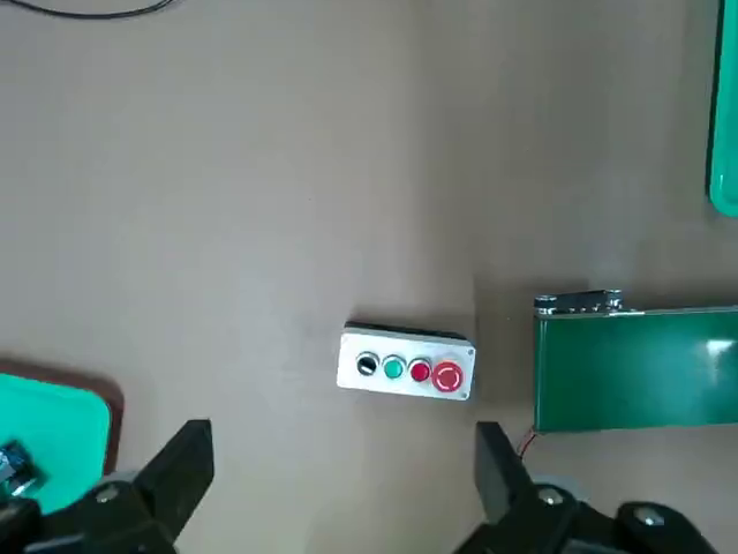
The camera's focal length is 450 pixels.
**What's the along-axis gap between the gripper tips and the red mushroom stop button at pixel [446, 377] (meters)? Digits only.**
0.381

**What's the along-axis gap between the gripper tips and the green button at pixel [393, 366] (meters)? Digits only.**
0.389

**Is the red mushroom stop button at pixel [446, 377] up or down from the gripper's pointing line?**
down

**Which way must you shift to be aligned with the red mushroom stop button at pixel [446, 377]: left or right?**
right

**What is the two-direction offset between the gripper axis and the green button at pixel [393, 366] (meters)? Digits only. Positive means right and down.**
(+0.030, +0.102)

